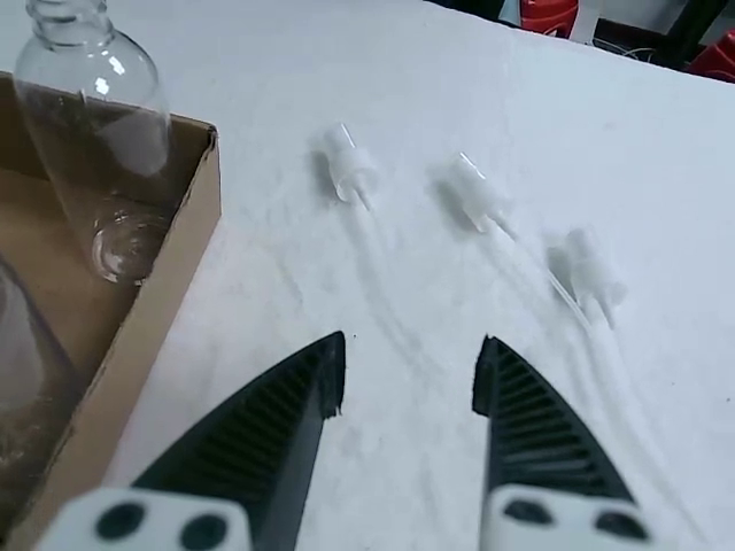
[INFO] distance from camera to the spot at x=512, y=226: 280 mm
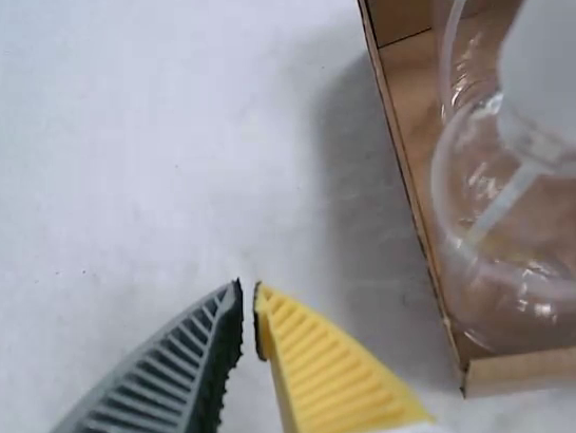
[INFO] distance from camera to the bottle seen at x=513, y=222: 168 mm
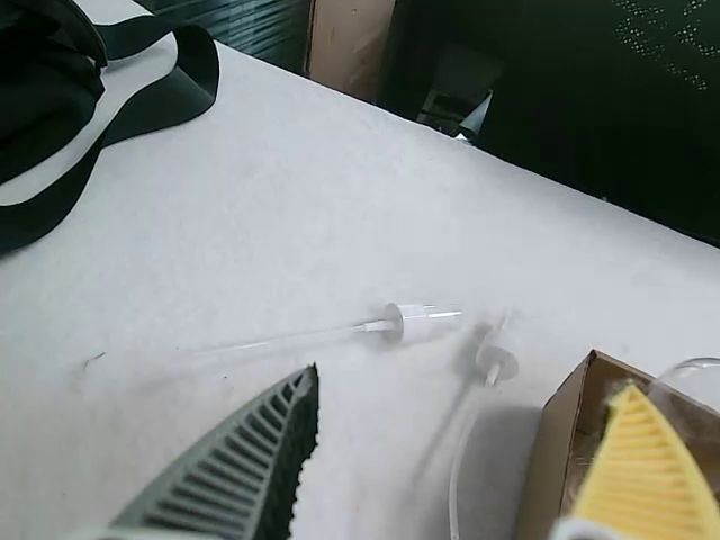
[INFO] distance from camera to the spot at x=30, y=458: 203 mm
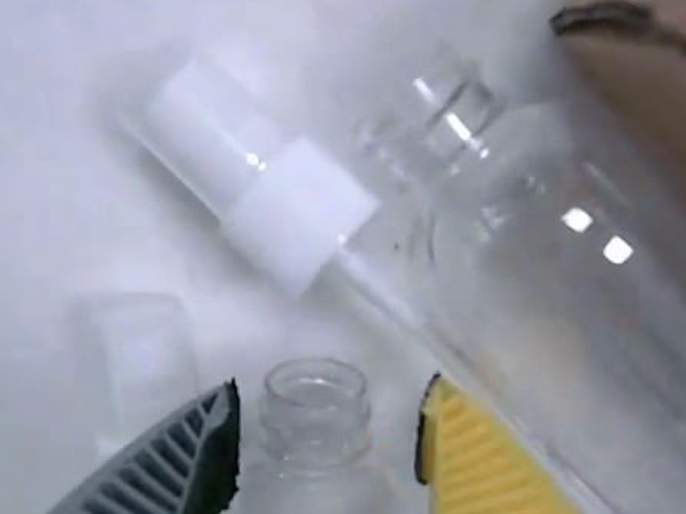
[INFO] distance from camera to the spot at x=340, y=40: 124 mm
